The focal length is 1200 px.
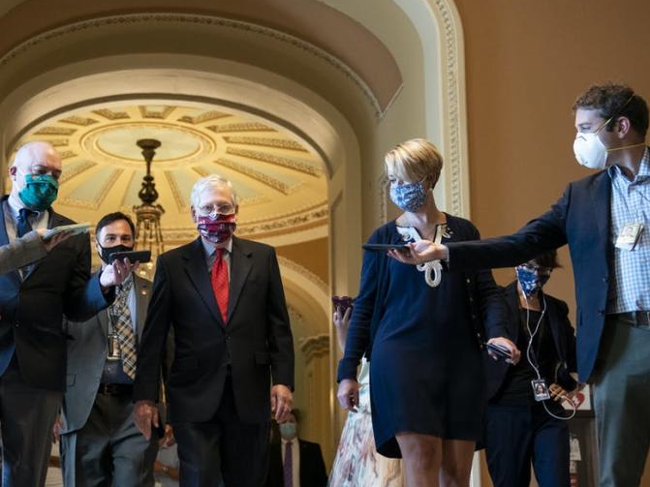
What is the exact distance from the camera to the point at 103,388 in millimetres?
4353

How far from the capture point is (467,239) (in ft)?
11.9

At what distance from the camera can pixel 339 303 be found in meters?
4.29

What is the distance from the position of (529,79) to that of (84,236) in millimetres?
3410

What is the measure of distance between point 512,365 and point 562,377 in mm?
190

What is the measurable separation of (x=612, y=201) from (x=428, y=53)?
3546 millimetres

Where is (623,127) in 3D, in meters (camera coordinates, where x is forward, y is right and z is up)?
(3.26, 0.81, 0.31)

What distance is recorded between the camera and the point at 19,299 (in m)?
3.66

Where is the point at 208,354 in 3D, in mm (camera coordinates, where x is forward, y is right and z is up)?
(3851, -376, -360)

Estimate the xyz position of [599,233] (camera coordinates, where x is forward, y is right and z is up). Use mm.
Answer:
(3230, 737, 26)

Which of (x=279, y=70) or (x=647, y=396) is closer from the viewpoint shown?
(x=647, y=396)

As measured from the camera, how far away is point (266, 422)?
3.88 m

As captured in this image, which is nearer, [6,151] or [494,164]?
[494,164]

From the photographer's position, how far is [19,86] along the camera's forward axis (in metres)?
8.38

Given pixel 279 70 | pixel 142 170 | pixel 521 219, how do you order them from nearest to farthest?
1. pixel 521 219
2. pixel 279 70
3. pixel 142 170

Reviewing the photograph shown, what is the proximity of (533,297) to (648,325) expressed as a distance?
155 cm

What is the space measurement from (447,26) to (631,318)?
366 centimetres

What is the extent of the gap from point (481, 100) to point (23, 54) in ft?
10.8

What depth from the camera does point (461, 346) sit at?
11.3ft

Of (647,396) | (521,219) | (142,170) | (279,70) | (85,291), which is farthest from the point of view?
(142,170)

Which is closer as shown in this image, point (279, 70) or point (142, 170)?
point (279, 70)

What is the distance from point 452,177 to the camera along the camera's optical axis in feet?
20.5

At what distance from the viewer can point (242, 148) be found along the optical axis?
43.5ft
